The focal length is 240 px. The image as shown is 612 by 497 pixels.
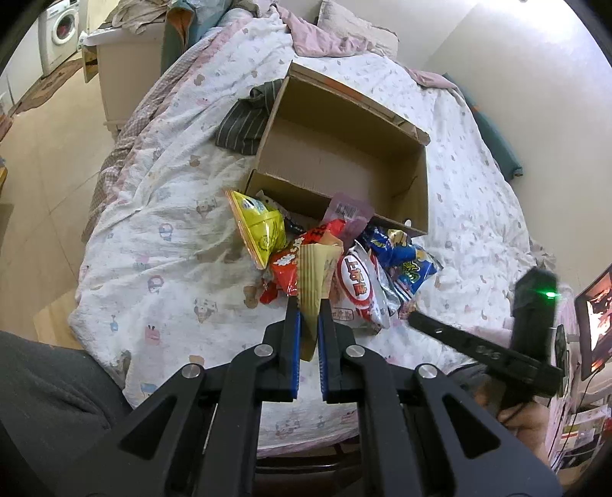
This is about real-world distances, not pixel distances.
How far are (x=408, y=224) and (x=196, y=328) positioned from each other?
37.7cm

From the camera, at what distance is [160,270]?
246 mm

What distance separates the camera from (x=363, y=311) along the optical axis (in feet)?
0.827

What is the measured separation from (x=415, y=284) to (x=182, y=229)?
0.341 m

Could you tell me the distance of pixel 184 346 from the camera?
216mm

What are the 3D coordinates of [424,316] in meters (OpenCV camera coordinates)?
(0.119, 0.072, 0.212)

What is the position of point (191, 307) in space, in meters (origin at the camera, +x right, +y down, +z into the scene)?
(-0.135, 0.072, 0.244)

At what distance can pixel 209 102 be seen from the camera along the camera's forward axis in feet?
1.207

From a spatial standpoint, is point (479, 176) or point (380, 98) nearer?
point (380, 98)

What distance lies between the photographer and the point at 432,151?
2.084 feet

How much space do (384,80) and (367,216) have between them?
797 mm

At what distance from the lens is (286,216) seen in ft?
1.039

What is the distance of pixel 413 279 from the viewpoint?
0.333 metres

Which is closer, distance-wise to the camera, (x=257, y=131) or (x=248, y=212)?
(x=248, y=212)

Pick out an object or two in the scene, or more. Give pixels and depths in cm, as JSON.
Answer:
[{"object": "bed", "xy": [172, 245], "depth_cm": 26.6}, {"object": "tan cracker packet", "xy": [314, 275], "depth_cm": 10.7}, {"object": "cardboard box", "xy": [415, 180], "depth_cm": 39.4}]

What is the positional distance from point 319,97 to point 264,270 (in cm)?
28.1

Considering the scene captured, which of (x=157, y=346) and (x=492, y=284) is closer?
(x=157, y=346)

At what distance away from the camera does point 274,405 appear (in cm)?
21.6
